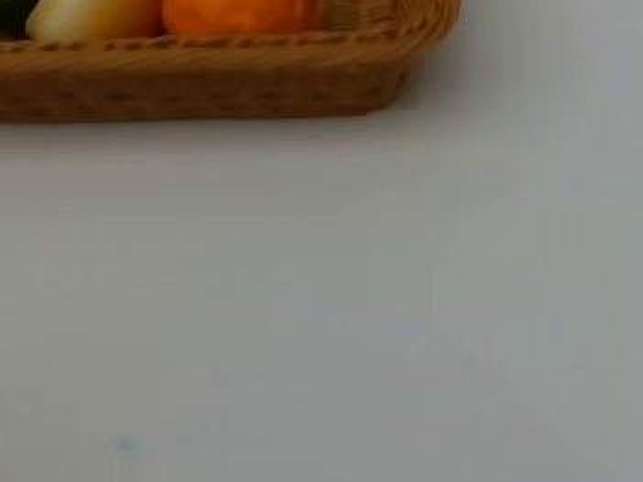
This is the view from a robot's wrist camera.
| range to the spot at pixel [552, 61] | 55 cm |
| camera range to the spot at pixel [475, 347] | 44 cm |
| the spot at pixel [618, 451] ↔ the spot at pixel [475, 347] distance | 7 cm |
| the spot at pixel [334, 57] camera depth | 47 cm |
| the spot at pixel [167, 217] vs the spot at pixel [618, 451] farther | the spot at pixel [167, 217] |
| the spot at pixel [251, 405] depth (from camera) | 43 cm |
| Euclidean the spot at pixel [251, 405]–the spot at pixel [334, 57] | 15 cm |
